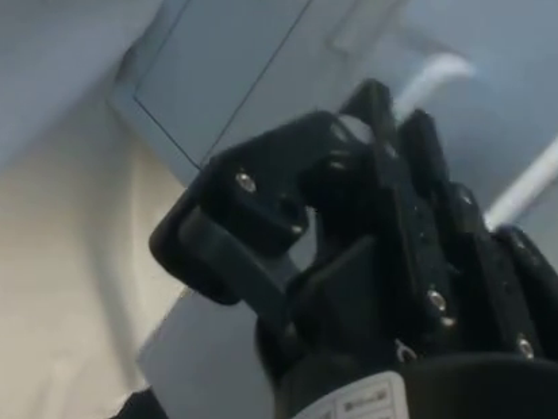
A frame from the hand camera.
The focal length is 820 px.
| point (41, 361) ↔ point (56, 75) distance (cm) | 39.6 |
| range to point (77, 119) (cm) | 58.5 |
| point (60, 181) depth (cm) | 62.4 |
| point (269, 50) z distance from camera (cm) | 51.3 |
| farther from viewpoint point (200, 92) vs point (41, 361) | point (41, 361) |
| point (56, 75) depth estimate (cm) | 52.1 |
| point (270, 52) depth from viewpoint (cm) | 51.3 |
